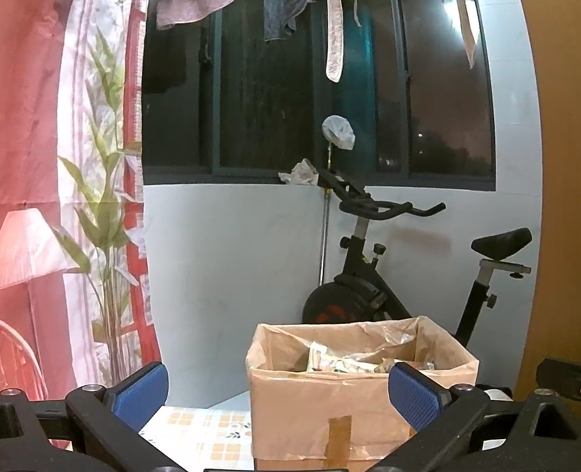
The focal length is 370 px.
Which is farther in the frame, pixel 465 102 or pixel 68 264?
pixel 465 102

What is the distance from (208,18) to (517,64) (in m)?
1.379

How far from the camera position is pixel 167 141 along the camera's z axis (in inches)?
57.98

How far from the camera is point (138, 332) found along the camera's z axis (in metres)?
0.881

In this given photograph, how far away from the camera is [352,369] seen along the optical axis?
50.8cm

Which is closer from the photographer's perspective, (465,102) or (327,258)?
(465,102)

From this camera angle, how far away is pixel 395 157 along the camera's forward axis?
6.073 feet

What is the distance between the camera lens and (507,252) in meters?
1.107

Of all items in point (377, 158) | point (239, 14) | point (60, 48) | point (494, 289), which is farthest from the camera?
point (377, 158)

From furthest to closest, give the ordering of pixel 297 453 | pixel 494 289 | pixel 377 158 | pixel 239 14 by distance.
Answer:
pixel 377 158 > pixel 239 14 > pixel 494 289 > pixel 297 453

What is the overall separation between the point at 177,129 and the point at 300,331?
3.982 feet

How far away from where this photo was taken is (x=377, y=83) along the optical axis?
6.282ft

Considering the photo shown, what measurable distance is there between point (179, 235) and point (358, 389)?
1093 millimetres

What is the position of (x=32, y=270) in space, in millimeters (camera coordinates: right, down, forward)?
(-425, 44, 506)

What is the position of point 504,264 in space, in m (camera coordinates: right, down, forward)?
(0.750, 0.080, 1.146)

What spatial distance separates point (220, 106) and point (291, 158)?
0.496 metres

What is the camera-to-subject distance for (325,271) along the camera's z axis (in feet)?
6.470

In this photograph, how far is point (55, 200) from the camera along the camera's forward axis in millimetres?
572

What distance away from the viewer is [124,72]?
814 millimetres

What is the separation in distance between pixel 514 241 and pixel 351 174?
3.544 feet

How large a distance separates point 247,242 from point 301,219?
0.365 metres

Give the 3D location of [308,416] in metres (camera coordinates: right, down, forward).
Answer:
(0.023, 0.213, 0.405)
